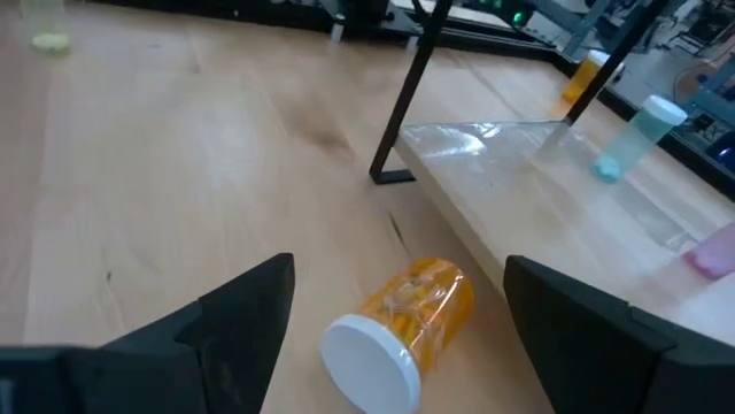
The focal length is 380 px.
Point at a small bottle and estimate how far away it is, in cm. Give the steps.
Position in the image: (659, 115)
Edge pixels: (625, 128), (648, 153)
Size in the image = sqrt((648 - 625)^2 + (153 - 128)^2) = 34 px
Physical size ≈ 2.4 cm
Distance = focal length * physical size / size in the image = 380 * 2.4 / 34 = 26.8 cm
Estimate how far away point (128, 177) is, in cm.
20.9
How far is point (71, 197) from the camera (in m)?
0.190
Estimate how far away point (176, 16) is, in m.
0.353
